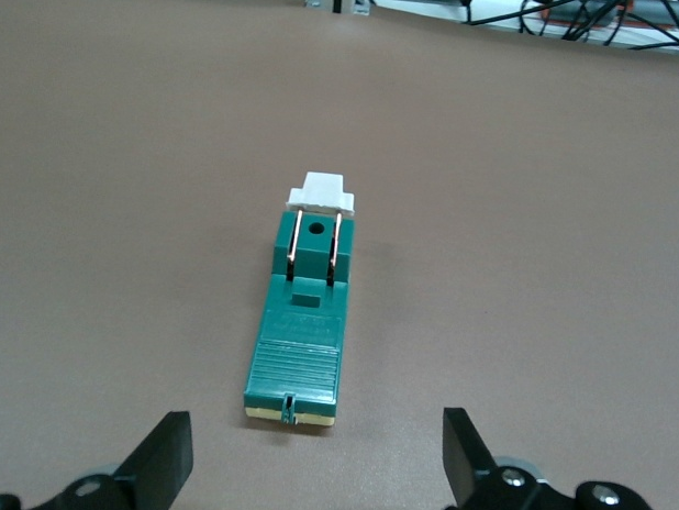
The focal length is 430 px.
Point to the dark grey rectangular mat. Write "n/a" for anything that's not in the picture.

n/a

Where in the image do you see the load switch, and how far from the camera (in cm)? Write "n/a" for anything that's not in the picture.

[304, 308], 21.9 centimetres

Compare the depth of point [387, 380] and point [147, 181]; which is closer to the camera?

Point [387, 380]

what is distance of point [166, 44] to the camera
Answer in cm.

44.0 centimetres

